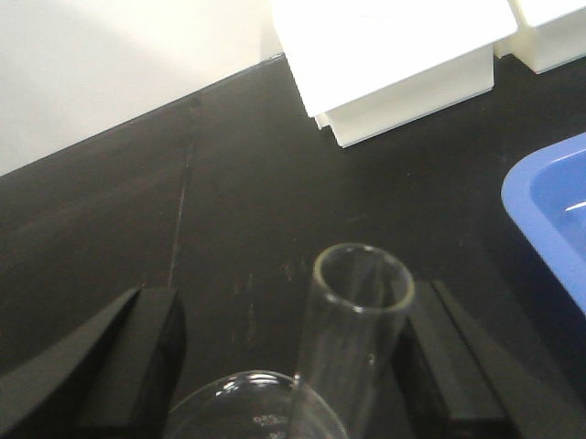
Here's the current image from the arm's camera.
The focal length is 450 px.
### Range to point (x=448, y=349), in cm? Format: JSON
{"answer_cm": 8.6}

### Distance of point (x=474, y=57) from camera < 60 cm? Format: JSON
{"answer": true}

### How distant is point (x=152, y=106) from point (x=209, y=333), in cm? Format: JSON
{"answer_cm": 41.5}

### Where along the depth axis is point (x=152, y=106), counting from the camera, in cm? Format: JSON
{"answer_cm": 62.4}

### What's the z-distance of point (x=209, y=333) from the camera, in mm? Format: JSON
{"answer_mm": 295}

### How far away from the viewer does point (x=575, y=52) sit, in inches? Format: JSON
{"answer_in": 13.4}

